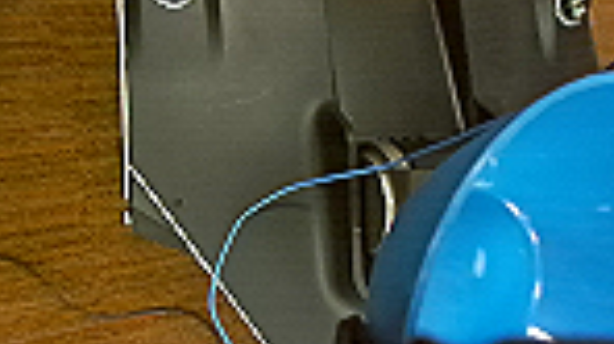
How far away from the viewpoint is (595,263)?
175mm

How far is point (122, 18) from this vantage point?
38.6 centimetres

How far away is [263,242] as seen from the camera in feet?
1.273

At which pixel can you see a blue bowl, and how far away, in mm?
(533, 234), 184 mm

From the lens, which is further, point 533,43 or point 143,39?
point 533,43

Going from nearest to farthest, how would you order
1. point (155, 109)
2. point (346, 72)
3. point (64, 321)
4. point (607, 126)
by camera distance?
point (607, 126), point (155, 109), point (346, 72), point (64, 321)

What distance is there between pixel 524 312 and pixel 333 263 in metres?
0.231

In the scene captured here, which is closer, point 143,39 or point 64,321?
point 143,39

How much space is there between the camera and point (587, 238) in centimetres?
17.6

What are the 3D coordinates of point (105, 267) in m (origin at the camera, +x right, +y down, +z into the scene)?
(-0.284, 0.135, 0.525)

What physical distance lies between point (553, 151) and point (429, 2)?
424 millimetres

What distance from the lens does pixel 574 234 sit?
0.584ft

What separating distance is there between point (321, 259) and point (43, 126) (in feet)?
1.526

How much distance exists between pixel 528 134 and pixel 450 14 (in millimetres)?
427

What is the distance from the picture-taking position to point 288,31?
1.397 feet

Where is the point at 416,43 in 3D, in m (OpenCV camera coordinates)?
(0.145, -0.170, 0.499)

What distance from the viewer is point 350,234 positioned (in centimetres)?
39.9

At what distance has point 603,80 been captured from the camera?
0.411ft
